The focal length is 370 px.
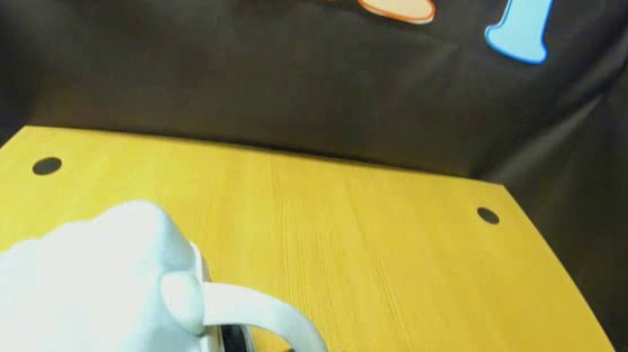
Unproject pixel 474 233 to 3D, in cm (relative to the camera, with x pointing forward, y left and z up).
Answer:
(59.2, -28.9, -11.3)

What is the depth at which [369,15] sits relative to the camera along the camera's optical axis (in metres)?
0.52

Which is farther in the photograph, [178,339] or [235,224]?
[235,224]

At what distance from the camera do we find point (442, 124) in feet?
2.25

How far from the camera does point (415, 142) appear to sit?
0.71 meters

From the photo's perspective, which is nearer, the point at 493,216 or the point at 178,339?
the point at 178,339

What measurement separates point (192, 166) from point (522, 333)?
60.2cm

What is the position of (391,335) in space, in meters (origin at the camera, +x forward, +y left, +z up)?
(0.372, -0.090, -0.210)

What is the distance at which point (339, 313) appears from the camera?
0.39 metres

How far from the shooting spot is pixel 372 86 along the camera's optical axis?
23.97 inches

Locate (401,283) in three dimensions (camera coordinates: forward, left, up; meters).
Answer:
(0.453, -0.118, -0.163)

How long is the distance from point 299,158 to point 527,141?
1.789ft

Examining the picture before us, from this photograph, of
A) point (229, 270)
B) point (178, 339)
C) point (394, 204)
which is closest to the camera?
point (178, 339)

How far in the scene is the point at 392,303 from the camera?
419mm

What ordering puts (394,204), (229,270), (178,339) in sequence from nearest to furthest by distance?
(178,339) → (229,270) → (394,204)

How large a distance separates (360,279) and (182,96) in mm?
436

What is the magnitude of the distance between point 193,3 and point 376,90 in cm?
34.9

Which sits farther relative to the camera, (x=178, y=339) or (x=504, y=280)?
(x=504, y=280)

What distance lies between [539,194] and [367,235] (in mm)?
609

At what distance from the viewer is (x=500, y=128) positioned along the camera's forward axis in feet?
2.33

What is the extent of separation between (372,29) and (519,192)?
2.012 feet

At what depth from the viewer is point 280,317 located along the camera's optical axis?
13.1 centimetres

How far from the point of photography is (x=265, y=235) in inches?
18.97
